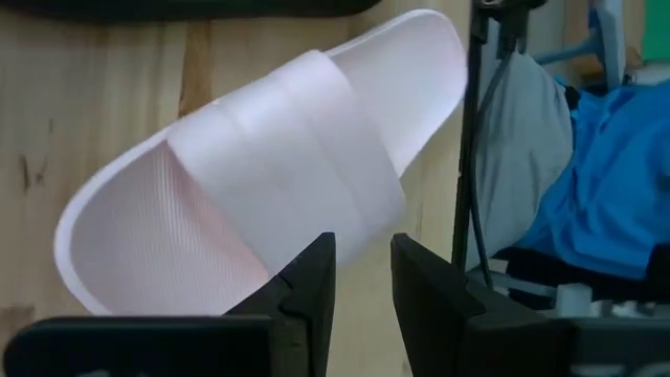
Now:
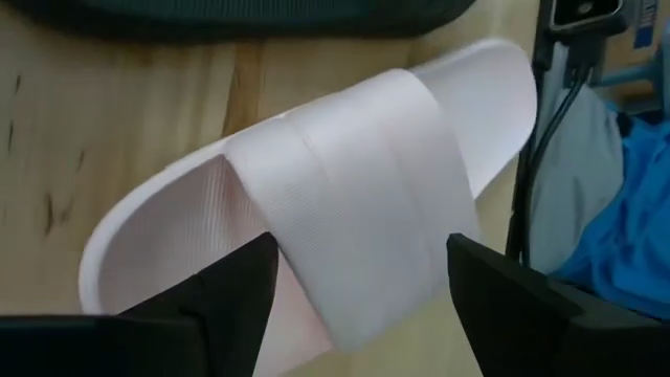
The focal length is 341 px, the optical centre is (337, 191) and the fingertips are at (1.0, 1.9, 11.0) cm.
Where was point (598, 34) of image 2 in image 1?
[524, 8]
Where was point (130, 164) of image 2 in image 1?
[96, 137]
